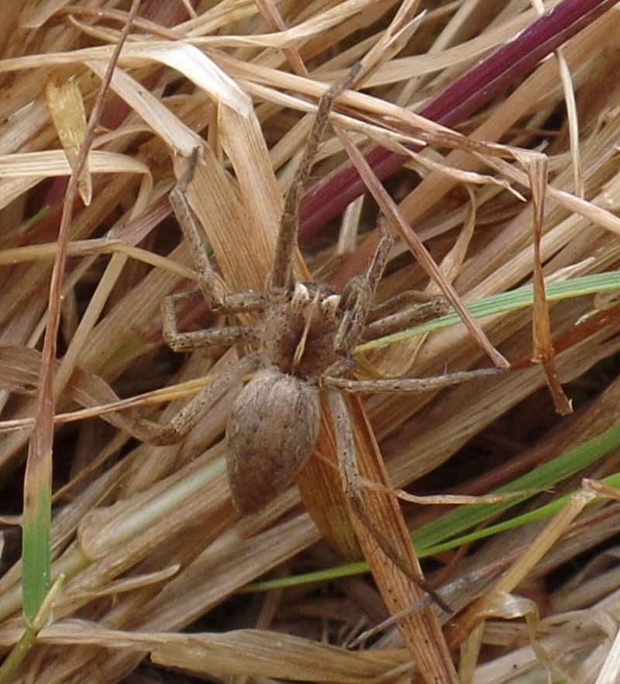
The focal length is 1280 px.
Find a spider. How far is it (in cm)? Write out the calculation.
Pixel: (287, 344)
Opposite edges: (256, 509), (353, 71)
Size in the image = √((353 − 256)² + (509 − 71)²) = 449 px
Actual size ≈ 2.6 cm
Distance from the camera = focal length × actual size / size in the image = 1280 × 2.6 / 449 = 7.4 cm
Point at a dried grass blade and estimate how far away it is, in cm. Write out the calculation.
Pixel: (539, 282)
Opposite edges: (530, 154), (563, 415)
Size in the image = √((563 − 530)² + (415 − 154)²) = 263 px
Actual size ≈ 1.4 cm
Distance from the camera = focal length × actual size / size in the image = 1280 × 1.4 / 263 = 6.8 cm
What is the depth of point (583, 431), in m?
0.075
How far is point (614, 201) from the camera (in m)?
0.071
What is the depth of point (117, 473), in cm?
7.8
